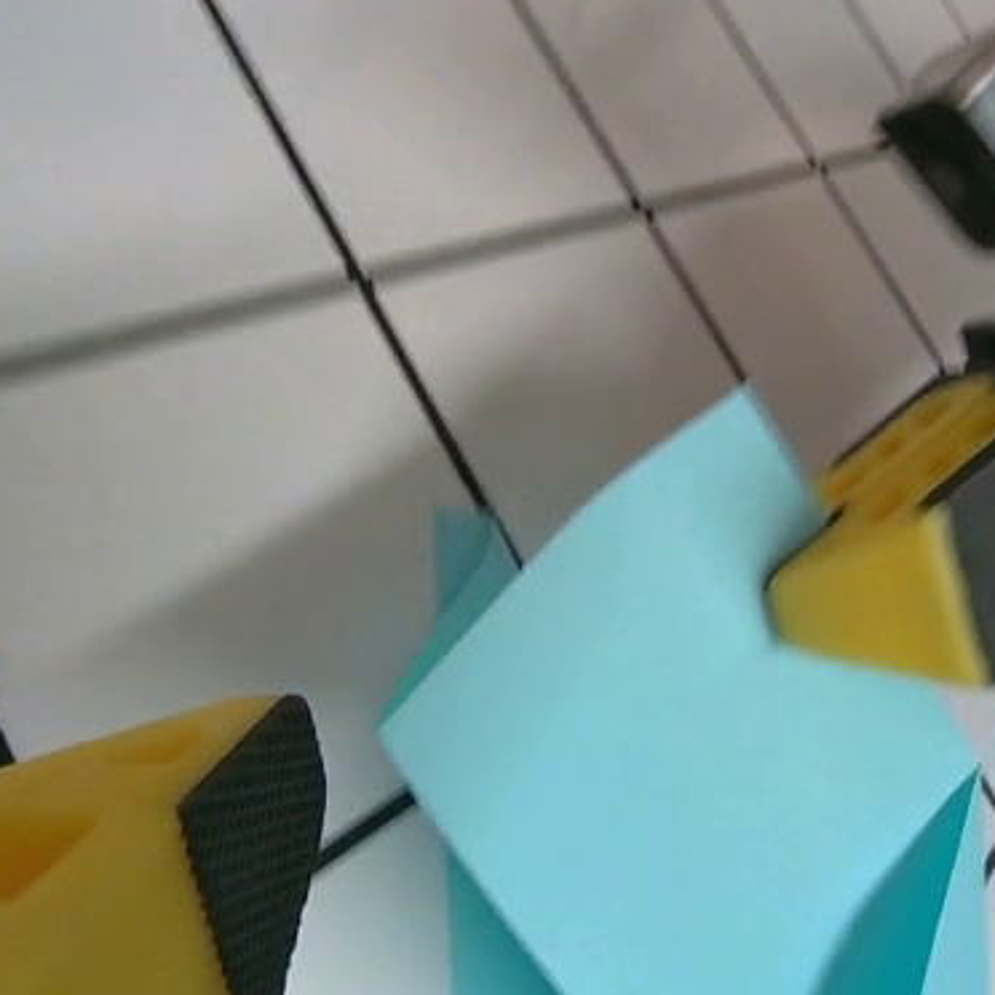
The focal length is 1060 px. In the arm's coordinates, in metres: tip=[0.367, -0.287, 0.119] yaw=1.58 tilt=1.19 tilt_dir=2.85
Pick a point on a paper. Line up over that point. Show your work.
Paper: pixel (688, 809)
Spot straight below the gripper: (231, 907)
Gap right in the image ≈ 0.066 m
Gap up in the image ≈ 0.018 m
Image right, in the arm's axes = (cos(yaw), sin(yaw)) = (cos(1.58), sin(1.58)) = (-0.009, 1.000)
Image up, in the arm's axes = (-sin(yaw), cos(yaw)) = (-1.000, -0.009)
Move = gap right × image right + gap up × image up = 0.066 × (-0.009, 1.000) + 0.018 × (-1.000, -0.009) = (-0.019, 0.066) m
Goal = tip + move = (0.367, -0.287) + (-0.019, 0.066) = (0.348, -0.221) m
Length of the move = √((-0.019)² + 0.066²) = 0.069 m
Lined up before moving (within 0.02 m)? 0.069 ≥ 0.02, so no
